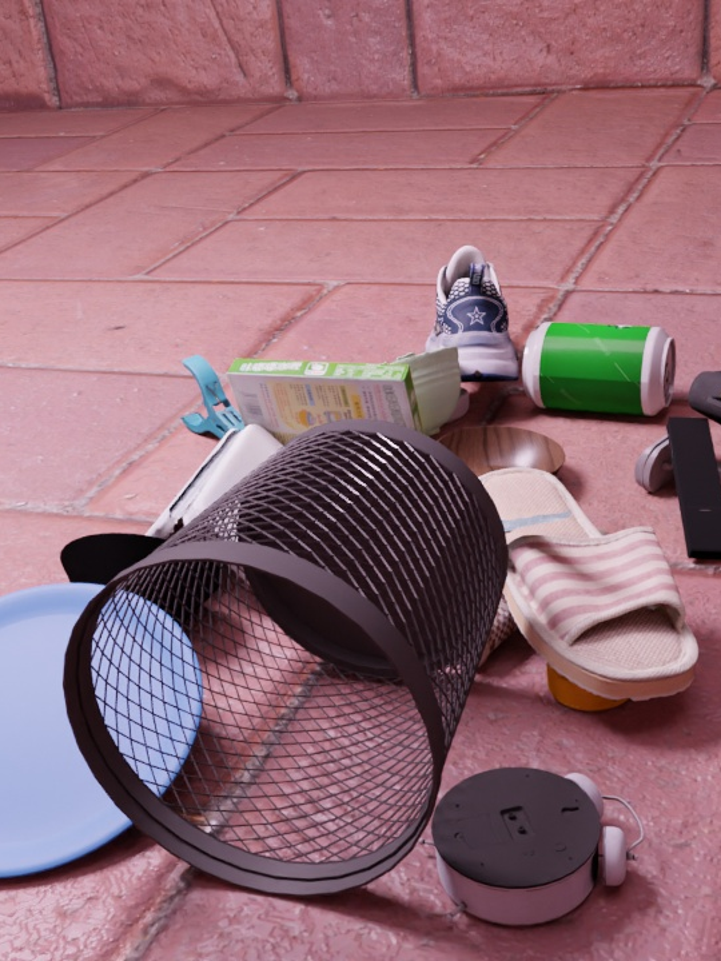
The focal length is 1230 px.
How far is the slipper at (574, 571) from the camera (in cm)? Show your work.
Opposite edges: (539, 469), (621, 701)
Actual size across the line of sight: about 17.6 cm
Size in the image = sqrt((621 - 539)^2 + (701 - 469)^2) = 246 px
Depth = focal length * actual size / size in the image = 1230 * 17.6 / 246 = 88.0 cm
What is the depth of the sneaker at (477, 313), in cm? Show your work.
Opposite edges: (465, 245), (494, 380)
Actual size across the line of sight: about 14.9 cm
Size in the image = sqrt((494 - 465)^2 + (380 - 245)^2) = 138 px
Depth = focal length * actual size / size in the image = 1230 * 14.9 / 138 = 132.8 cm
